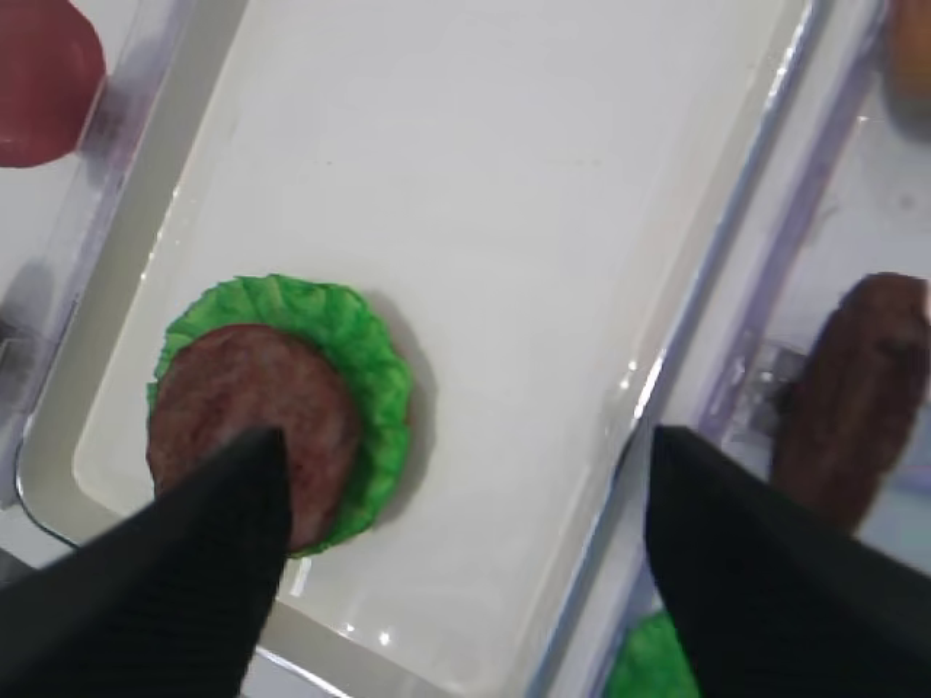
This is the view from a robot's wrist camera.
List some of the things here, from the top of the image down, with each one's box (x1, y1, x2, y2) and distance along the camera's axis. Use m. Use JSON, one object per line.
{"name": "white tray", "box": [22, 0, 804, 697], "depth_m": 0.302}
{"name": "red toy tomato", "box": [0, 0, 106, 167], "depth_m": 0.315}
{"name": "brown toy sausage", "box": [771, 273, 931, 532], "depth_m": 0.185}
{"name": "green toy lettuce", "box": [147, 275, 413, 557], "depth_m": 0.295}
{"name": "brown toy sausage", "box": [147, 324, 362, 551], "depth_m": 0.277}

